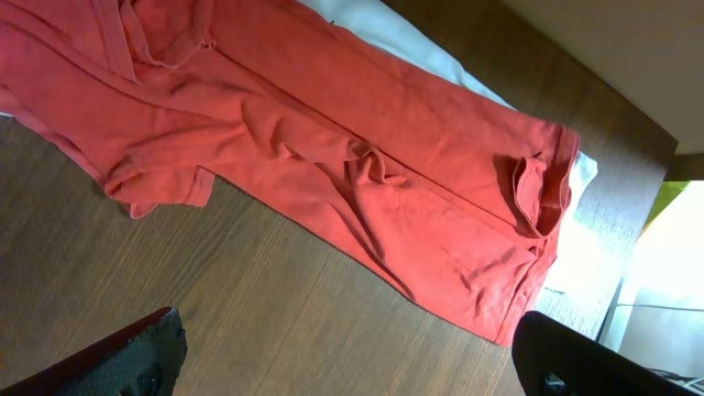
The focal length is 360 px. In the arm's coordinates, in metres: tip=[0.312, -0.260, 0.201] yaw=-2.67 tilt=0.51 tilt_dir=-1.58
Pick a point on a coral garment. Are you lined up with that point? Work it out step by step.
Coral garment: at (182, 91)
Going straight down, the gripper lands at: (287, 241)
Gap right in the picture ~ -0.082 m
Gap up in the picture ~ 0.118 m
Picture right, in the arm's axes = (cos(yaw), sin(yaw)) = (cos(-2.67), sin(-2.67)) = (-0.891, -0.454)
Picture up, in the arm's axes = (-sin(yaw), cos(yaw)) = (0.454, -0.891)
Move = gap right * picture right + gap up * picture up = -0.082 * (-0.891, -0.454) + 0.118 * (0.454, -0.891) = (0.127, -0.068) m
New position = tip + move = (0.312, -0.260) + (0.127, -0.068) = (0.439, -0.328) m
Distance to move = sqrt(0.127**2 + (-0.068)**2) = 0.144 m
Lined up (within 0.02 m)? 0.144 >= 0.02, so no
